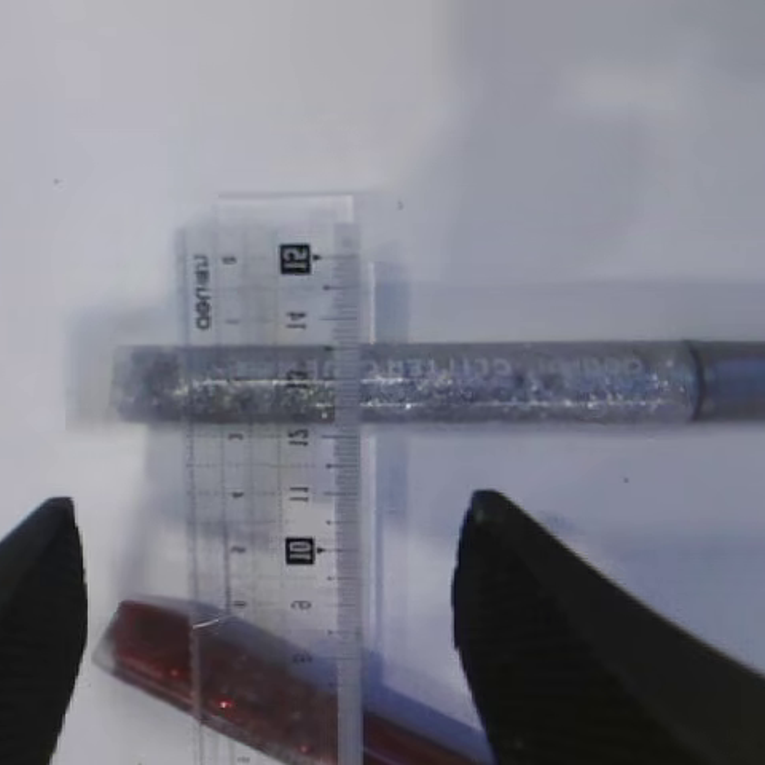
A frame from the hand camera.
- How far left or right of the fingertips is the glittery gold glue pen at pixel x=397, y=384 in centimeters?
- 2.3 cm right
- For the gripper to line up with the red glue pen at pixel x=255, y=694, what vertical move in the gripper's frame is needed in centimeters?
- 4.4 cm down
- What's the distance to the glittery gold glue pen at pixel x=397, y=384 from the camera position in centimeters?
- 13.2 cm
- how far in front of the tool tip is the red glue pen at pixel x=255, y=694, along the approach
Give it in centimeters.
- 0.6 cm
